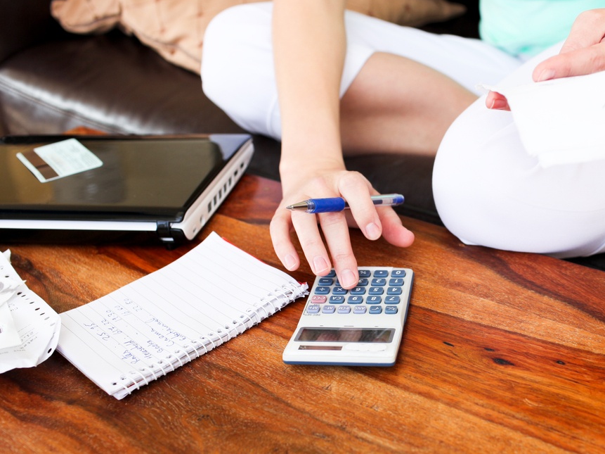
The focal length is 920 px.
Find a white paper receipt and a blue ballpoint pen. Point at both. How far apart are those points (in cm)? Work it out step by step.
White paper receipt: at (584, 117), depth ≈ 75.8 cm
Blue ballpoint pen: at (342, 203), depth ≈ 90.7 cm
Difference across the image ≈ 21.3 cm
Depth difference = 90.7 - 75.8 = 14.9 cm
Distance = √(difference across the image² + depth difference²) = √(21.3² + 14.9²) = 26.0 cm
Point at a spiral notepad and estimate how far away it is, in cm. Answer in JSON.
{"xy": [173, 315], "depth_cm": 85.9}
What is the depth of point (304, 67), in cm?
107.3
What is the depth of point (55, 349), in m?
0.82
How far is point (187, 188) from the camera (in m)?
1.04
